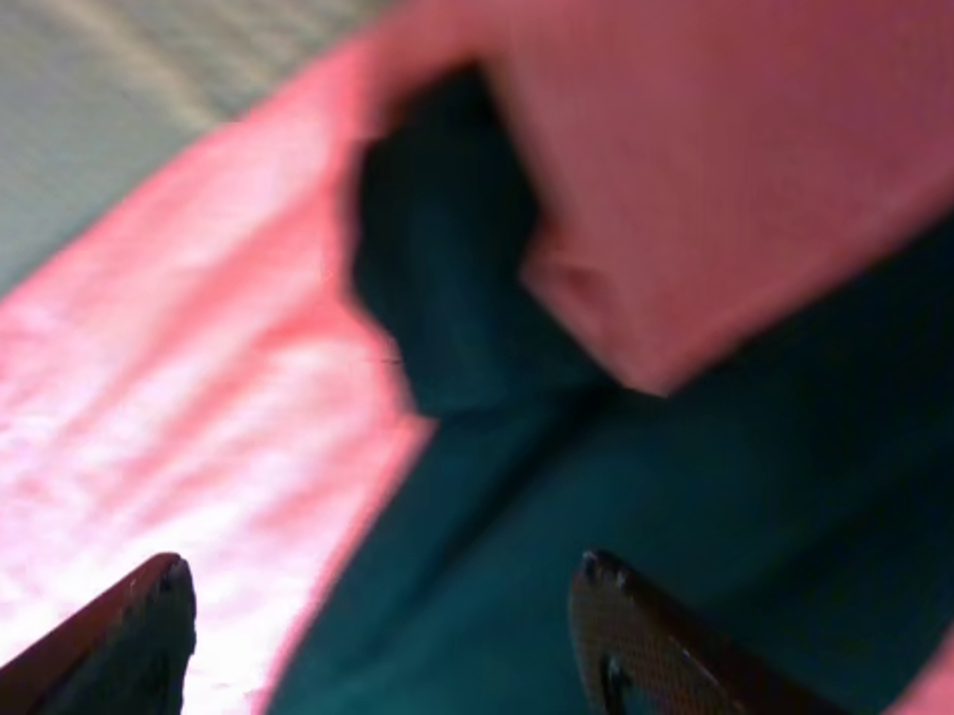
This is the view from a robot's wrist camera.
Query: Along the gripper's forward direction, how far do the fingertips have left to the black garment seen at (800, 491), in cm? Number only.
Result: 4.6
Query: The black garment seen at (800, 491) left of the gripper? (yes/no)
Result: No.
